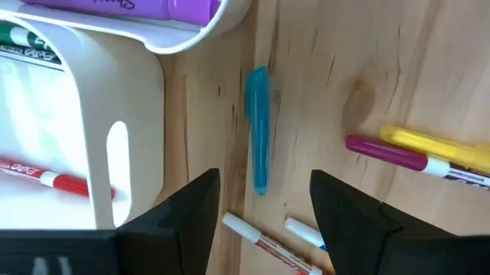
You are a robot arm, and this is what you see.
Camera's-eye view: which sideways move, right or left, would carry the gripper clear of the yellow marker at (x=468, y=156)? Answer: Left.
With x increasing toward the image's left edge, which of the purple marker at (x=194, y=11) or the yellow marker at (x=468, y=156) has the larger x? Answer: The purple marker.
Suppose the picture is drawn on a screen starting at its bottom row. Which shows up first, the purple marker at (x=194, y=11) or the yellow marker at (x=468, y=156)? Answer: The yellow marker.
